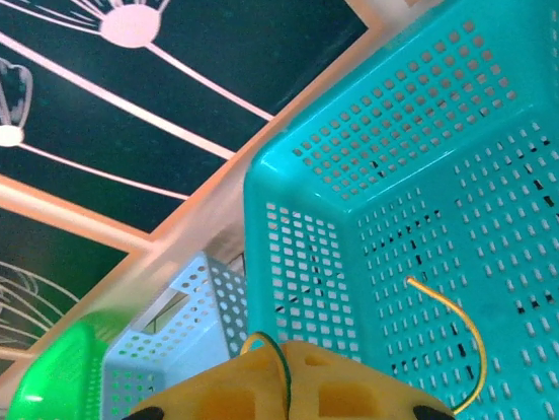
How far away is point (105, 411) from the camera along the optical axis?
1.408 feet

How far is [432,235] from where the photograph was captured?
325 mm

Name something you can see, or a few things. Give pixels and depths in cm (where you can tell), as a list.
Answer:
- teal perforated plastic basket (357, 172): 36.5 cm
- single yellow-green wire (478, 341)

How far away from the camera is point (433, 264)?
1.025 feet

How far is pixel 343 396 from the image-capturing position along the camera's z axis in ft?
0.23

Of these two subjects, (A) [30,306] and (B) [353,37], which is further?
(A) [30,306]

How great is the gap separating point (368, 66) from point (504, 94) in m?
0.11

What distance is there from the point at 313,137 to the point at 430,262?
0.14m

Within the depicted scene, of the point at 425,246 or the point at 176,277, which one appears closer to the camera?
the point at 425,246

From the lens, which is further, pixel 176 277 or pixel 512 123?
pixel 176 277

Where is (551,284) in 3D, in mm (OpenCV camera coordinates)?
(172, 47, 251)

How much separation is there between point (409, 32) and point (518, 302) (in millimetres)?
200

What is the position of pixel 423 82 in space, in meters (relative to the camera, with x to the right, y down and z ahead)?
(0.109, -0.096, 0.305)

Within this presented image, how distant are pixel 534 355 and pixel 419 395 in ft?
0.75

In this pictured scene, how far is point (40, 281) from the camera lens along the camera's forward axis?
485 millimetres

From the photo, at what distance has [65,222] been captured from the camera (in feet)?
1.37

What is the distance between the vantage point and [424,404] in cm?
6.3

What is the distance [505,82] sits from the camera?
0.980 ft
